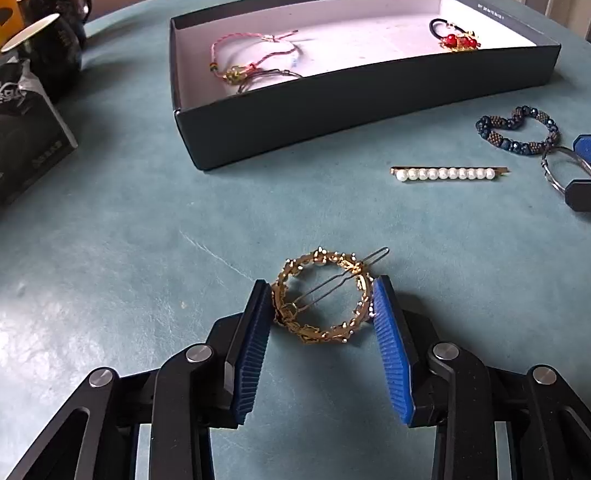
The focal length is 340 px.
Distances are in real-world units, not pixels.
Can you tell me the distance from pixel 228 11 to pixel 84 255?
0.766 feet

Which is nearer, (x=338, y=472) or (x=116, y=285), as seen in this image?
(x=338, y=472)

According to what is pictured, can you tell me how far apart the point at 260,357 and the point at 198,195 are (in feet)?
0.321

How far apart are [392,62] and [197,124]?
4.15 inches

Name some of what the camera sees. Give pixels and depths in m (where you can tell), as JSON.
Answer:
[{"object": "dark shallow box", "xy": [368, 107], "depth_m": 0.178}, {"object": "gold wreath hair clip", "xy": [324, 305], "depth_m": 0.130}, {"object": "blue beaded bracelet", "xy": [516, 132]}, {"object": "teal desk", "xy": [132, 239], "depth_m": 0.156}, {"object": "pink cord bracelet", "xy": [250, 55]}, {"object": "thin metal bangle", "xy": [557, 173]}]

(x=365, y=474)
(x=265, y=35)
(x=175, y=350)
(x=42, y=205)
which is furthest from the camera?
(x=265, y=35)

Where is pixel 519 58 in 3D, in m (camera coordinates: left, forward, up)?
(-0.160, 0.178, 0.128)

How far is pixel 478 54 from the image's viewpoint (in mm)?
166

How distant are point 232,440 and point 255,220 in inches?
3.80

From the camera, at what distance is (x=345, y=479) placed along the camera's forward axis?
93mm

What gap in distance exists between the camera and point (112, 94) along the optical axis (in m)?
0.244

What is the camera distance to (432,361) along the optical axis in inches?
2.98

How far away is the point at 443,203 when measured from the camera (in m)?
0.153

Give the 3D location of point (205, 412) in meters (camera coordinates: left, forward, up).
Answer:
(0.022, 0.072, -0.042)

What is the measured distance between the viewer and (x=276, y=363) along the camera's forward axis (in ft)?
0.392

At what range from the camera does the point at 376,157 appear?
17.3 cm

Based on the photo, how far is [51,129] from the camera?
17.9cm

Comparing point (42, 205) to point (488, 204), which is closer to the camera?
point (488, 204)
